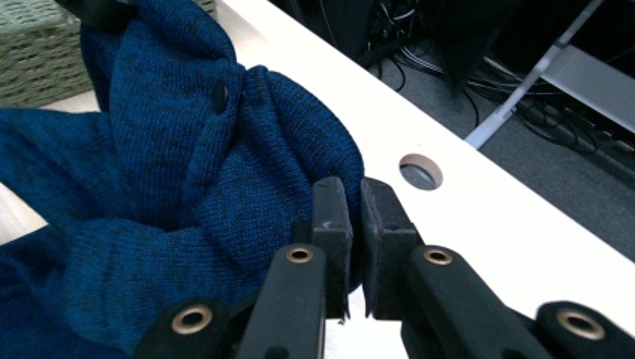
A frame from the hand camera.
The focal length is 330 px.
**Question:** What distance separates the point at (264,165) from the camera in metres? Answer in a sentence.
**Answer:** The depth of the point at (264,165) is 0.118 meters.

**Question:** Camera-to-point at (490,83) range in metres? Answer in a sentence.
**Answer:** The estimated depth of the point at (490,83) from the camera is 1.704 meters.

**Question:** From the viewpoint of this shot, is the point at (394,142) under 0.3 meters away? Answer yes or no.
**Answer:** No.

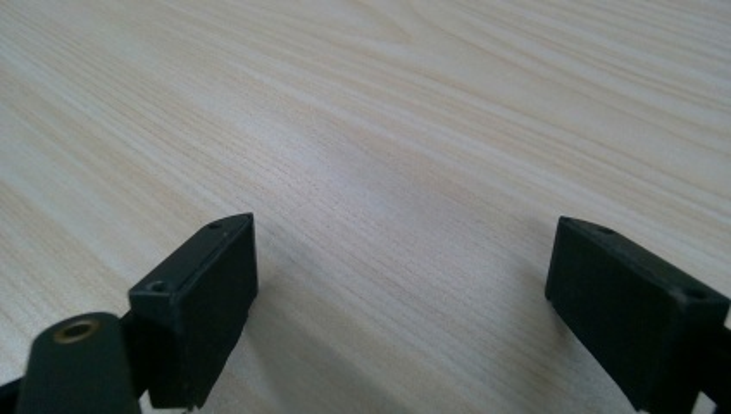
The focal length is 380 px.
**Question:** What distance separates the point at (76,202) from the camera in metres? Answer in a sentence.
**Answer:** The depth of the point at (76,202) is 0.118 meters.

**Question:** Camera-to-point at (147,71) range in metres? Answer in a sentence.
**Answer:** The estimated depth of the point at (147,71) from the camera is 0.145 meters.

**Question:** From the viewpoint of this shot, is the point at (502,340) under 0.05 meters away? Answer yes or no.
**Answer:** No.

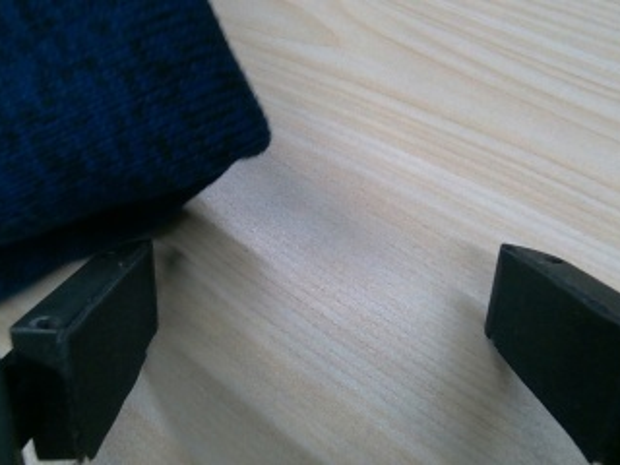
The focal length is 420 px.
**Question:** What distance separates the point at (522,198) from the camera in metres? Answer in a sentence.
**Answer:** The depth of the point at (522,198) is 0.127 meters.

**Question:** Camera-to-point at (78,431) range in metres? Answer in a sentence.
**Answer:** The estimated depth of the point at (78,431) from the camera is 0.059 meters.

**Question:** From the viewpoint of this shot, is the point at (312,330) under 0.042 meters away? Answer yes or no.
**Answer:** No.

